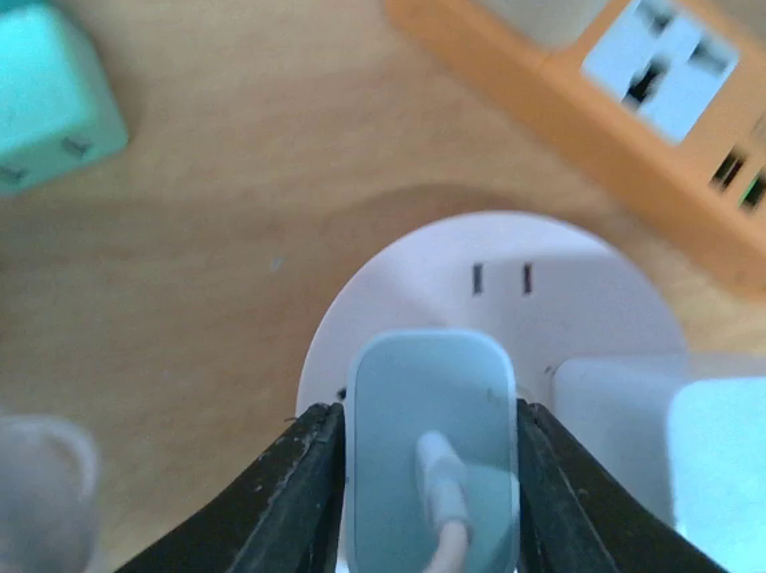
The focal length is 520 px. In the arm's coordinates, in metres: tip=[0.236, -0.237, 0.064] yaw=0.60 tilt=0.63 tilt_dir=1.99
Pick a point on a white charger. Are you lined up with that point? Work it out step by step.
White charger: at (731, 446)
Where the gripper would land if it went straight down: (427, 433)
Gap right in the image ≈ 0.043 m
Gap up in the image ≈ 0.001 m
Image right, in the arm's axes = (cos(yaw), sin(yaw)) = (cos(0.60), sin(0.60)) = (0.825, 0.565)
Image up, in the arm's axes = (-sin(yaw), cos(yaw)) = (-0.565, 0.825)
Move = gap right × image right + gap up × image up = 0.043 × (0.825, 0.565) + 0.001 × (-0.565, 0.825) = (0.035, 0.025) m
New position = tip + move = (0.236, -0.237) + (0.035, 0.025) = (0.271, -0.212) m
Distance to move = √(0.035² + 0.025²) = 0.043 m
Lined up (within 0.02 m)? 0.043 ≥ 0.02, so no
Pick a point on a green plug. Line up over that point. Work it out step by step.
Green plug: at (60, 119)
Where the gripper would land if it went straight down: (427, 433)
Gap right in the image ≈ -0.089 m
Gap up in the image ≈ 0.070 m
Image right, in the arm's axes = (cos(yaw), sin(yaw)) = (cos(0.60), sin(0.60)) = (0.825, 0.565)
Image up, in the arm's axes = (-sin(yaw), cos(yaw)) = (-0.565, 0.825)
Move = gap right × image right + gap up × image up = -0.089 × (0.825, 0.565) + 0.070 × (-0.565, 0.825) = (-0.113, 0.007) m
New position = tip + move = (0.236, -0.237) + (-0.113, 0.007) = (0.123, -0.230) m
Distance to move = √((-0.113)² + 0.007²) = 0.113 m
Lined up before moving (within 0.02 m)? 0.113 ≥ 0.02, so no
